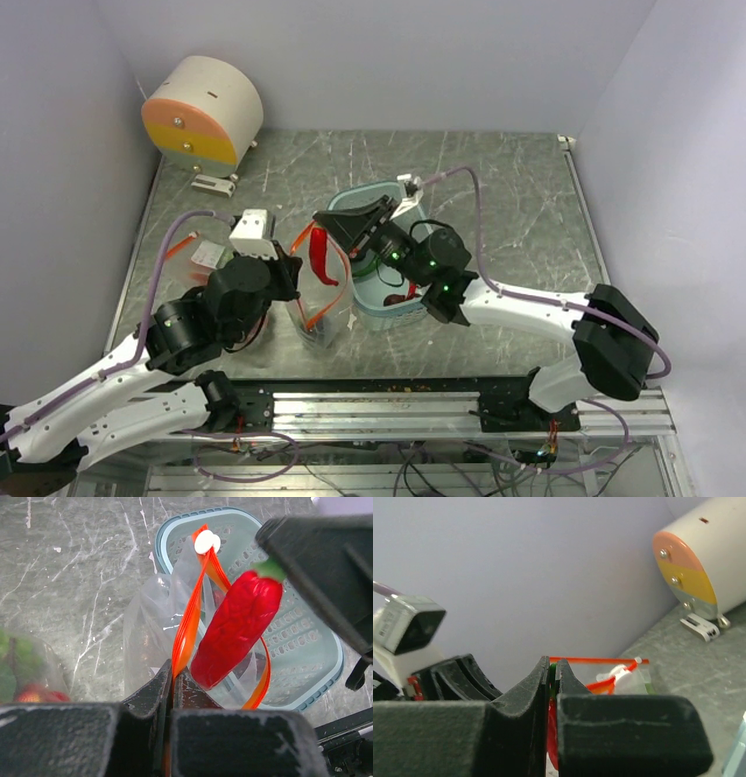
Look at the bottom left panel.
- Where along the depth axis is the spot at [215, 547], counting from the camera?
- 14.8 cm.
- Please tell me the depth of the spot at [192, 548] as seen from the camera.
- 15.7 cm.
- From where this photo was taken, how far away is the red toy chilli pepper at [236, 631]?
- 12.5 cm.
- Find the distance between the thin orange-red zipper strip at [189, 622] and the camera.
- 12.0 cm.
